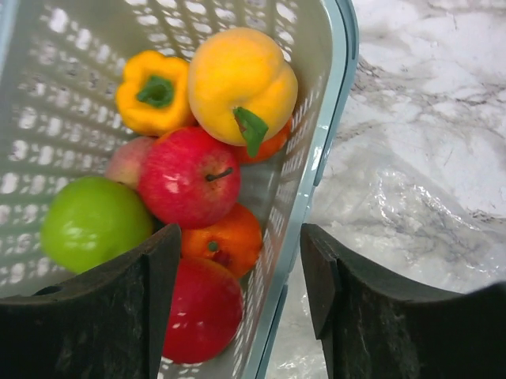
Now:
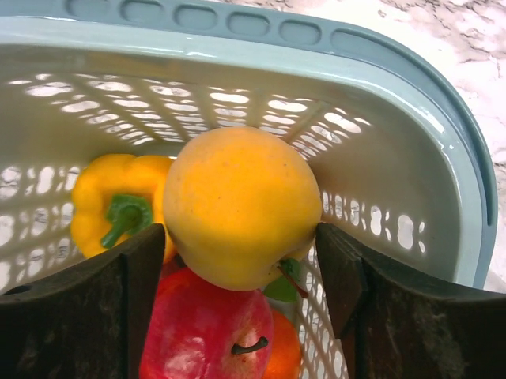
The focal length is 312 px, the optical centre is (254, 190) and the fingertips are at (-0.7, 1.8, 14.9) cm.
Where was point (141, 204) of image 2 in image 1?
[167, 86]
